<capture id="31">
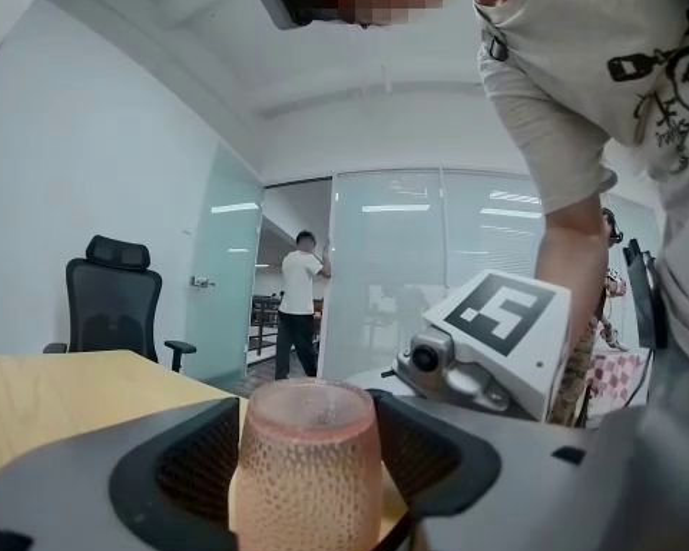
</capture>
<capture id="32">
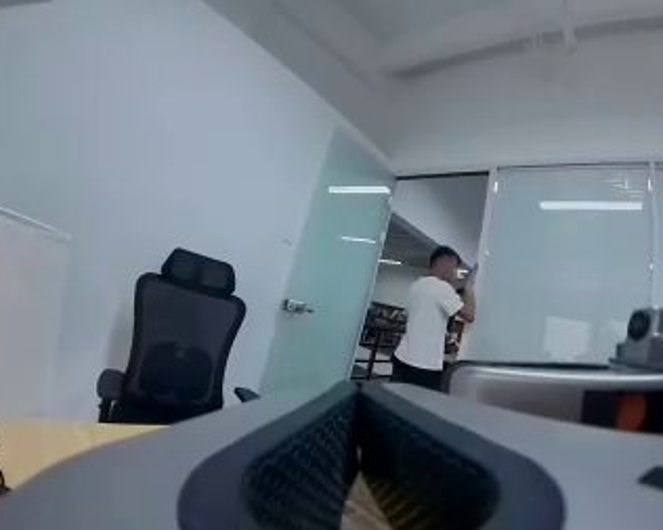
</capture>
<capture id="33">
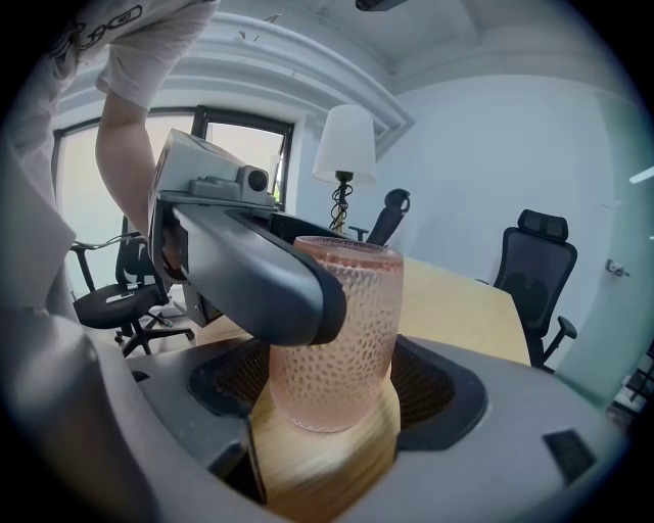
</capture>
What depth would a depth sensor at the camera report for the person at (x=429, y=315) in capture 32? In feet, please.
Close to 7.0 feet.
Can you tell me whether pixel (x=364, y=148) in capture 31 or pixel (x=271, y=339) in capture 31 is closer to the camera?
The closer one is pixel (x=364, y=148) in capture 31.
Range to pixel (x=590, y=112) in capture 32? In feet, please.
I'd say 5.4 feet.
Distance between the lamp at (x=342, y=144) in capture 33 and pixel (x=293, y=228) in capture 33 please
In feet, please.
Around 0.9 feet.
